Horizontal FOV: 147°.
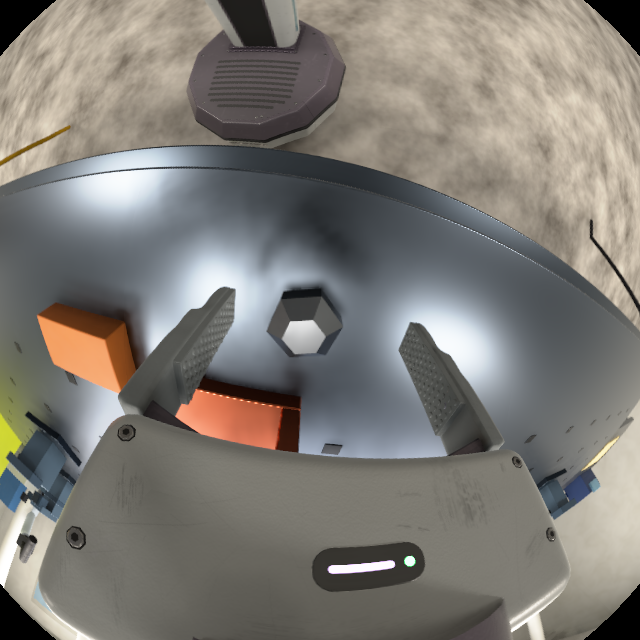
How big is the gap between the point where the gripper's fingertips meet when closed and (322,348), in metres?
0.037

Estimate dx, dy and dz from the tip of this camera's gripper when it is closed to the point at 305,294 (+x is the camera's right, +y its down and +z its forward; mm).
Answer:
(-12, -19, 27)

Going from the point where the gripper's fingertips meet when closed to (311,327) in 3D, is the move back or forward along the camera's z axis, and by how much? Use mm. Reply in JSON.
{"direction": "forward", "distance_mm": 19}

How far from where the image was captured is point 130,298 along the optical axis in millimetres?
181

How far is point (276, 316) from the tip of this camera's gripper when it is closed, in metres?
0.041

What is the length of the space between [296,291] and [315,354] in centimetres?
4.8

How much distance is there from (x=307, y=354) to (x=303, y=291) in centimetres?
4.6

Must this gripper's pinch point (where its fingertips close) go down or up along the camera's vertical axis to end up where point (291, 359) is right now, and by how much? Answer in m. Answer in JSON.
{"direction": "down", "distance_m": 0.033}

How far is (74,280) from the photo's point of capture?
16.9 cm

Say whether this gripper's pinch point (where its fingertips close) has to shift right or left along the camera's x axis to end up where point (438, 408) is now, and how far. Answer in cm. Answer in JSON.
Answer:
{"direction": "right", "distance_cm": 5.2}

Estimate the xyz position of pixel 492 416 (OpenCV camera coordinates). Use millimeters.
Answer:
(234, 131, 266)

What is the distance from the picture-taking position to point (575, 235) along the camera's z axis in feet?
2.956

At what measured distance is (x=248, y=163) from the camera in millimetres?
188

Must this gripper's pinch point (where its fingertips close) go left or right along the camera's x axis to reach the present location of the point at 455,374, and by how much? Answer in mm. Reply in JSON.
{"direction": "right", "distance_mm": 61}

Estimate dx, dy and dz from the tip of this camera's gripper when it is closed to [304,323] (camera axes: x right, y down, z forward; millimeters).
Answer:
(-12, 1, 17)

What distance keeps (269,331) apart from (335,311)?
0.050 metres

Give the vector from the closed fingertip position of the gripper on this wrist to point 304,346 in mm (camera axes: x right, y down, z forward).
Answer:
(-12, 17, 26)

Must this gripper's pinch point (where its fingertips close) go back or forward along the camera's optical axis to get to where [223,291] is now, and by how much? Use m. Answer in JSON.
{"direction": "back", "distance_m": 0.019}

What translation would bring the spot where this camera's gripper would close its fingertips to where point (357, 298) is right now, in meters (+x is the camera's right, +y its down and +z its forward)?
(0.027, -0.017, 0.040)

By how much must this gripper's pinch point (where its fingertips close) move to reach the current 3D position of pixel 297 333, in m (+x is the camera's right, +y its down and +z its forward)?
(-0.017, 0.008, 0.021)
